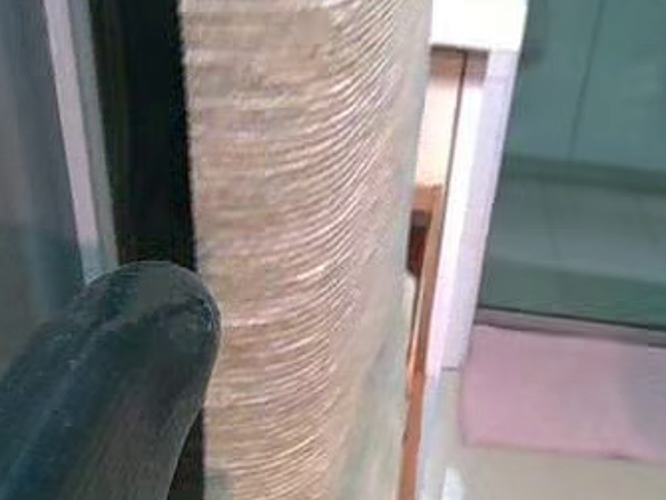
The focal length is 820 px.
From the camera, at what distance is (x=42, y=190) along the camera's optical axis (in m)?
0.125

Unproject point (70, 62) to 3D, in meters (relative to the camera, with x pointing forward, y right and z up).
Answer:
(0.108, -0.034, 0.024)

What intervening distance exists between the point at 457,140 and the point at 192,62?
596mm

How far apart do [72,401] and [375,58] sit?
83 millimetres

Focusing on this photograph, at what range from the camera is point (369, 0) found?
0.405 feet

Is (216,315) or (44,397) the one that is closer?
(44,397)

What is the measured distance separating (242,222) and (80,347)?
4.8 centimetres

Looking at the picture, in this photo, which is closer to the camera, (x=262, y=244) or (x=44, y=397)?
(x=44, y=397)

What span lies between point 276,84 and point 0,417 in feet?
0.201

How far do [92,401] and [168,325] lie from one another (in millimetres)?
21

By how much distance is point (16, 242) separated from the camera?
4.88 inches

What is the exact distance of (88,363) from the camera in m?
0.073

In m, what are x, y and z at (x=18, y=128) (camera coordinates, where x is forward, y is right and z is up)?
(0.120, -0.045, 0.017)

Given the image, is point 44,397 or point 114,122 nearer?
point 44,397

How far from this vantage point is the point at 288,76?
0.368 ft

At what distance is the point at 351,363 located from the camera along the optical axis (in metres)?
0.163

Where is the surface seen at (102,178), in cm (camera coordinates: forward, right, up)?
(11.6, -3.2, 1.0)

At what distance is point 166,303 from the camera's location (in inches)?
3.74

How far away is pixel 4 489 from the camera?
0.061 meters

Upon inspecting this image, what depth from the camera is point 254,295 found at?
0.416 ft
